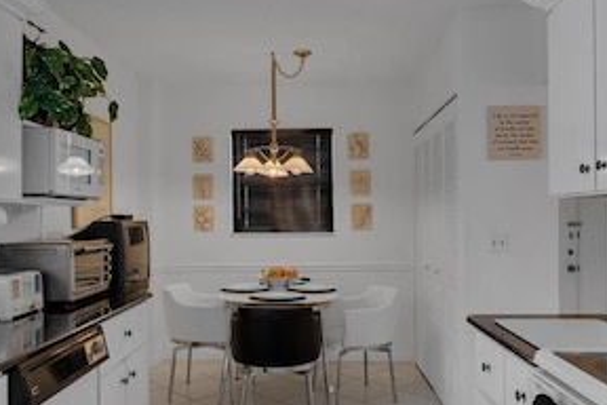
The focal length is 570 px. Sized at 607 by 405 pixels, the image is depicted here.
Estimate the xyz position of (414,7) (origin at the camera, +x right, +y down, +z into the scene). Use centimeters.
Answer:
(66, -116, 344)

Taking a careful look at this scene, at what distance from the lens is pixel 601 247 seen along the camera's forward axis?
363cm

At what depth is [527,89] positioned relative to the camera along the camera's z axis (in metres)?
3.46

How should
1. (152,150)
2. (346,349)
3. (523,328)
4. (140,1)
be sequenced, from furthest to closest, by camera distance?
(152,150), (346,349), (140,1), (523,328)

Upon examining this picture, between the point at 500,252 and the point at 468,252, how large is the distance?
0.19 metres

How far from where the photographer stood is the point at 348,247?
5.28 m

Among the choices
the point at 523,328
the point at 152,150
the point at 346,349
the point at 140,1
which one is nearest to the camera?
the point at 523,328

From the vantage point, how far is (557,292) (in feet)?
11.2

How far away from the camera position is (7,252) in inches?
110

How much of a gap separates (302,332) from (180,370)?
1946mm

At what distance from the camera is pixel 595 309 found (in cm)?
367

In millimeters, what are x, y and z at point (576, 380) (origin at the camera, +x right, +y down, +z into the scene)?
(668, 437, 1385)

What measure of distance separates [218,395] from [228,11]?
269cm

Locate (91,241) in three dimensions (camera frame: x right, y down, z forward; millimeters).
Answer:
(-1076, 202, 2922)

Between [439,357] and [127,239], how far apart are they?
2.30 m

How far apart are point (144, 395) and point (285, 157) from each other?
8.37 feet

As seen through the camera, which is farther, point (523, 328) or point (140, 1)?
point (140, 1)

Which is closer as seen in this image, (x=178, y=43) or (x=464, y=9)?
(x=464, y=9)

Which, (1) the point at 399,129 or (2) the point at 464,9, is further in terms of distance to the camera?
(1) the point at 399,129

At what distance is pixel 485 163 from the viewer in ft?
11.3

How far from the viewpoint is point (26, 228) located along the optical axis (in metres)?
3.18

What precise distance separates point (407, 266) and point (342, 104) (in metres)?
1.61

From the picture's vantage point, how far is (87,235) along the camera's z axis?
321 centimetres
